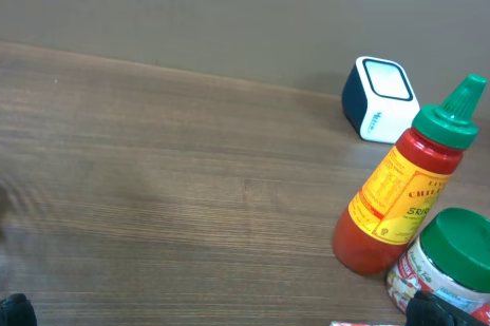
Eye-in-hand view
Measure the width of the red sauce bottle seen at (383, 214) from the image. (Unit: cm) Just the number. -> 4.7
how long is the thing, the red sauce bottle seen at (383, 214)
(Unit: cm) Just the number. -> 18.1
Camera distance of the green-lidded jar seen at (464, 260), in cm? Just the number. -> 24.0
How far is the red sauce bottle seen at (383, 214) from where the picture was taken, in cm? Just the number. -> 27.4
